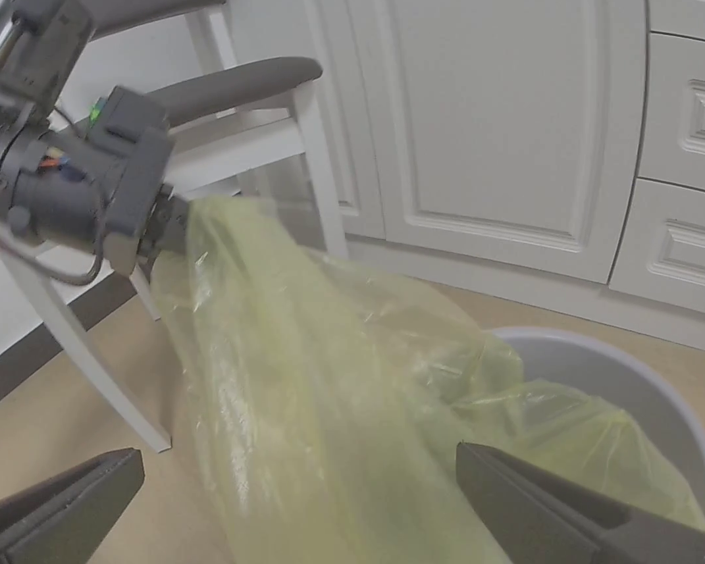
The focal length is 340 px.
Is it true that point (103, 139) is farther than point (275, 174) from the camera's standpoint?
No

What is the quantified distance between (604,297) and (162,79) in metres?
1.076

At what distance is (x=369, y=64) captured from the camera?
48.1cm

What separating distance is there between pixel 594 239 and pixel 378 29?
0.442m

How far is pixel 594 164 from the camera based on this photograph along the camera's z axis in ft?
1.338

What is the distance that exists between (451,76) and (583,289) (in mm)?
389

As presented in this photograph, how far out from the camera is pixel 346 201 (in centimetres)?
67.6

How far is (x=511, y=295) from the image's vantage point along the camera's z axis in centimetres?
61.0

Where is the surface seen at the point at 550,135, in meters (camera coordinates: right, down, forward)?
(0.274, -0.194, 0.418)

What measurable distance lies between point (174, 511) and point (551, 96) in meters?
0.738

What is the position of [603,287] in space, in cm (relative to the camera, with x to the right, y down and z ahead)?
(40.9, 0.9, 49.8)

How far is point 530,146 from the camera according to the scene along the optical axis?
443mm

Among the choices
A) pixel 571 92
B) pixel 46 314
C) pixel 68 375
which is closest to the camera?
pixel 46 314

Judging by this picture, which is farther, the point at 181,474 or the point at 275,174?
the point at 275,174

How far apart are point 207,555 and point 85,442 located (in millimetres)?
326

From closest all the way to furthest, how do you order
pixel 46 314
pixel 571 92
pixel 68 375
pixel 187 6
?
pixel 46 314, pixel 571 92, pixel 187 6, pixel 68 375

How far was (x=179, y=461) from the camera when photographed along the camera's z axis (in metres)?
0.424

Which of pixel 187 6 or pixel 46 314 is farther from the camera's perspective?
pixel 187 6

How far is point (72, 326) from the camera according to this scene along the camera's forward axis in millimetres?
295

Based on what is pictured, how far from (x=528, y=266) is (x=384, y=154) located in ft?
1.002

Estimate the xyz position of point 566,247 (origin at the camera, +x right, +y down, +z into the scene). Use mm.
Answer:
(336, -53, 499)

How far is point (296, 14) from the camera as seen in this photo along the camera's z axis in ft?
1.553

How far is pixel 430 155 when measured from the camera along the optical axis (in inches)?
20.88
